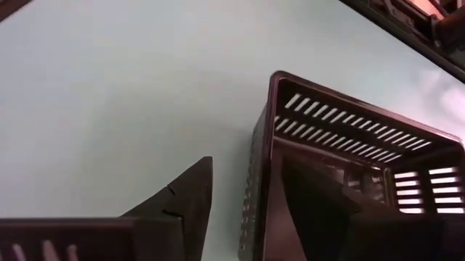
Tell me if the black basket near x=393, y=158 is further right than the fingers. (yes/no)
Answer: Yes
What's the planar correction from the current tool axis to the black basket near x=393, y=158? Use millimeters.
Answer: 113mm right, 26mm down
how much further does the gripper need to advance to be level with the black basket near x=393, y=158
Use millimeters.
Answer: About 64mm
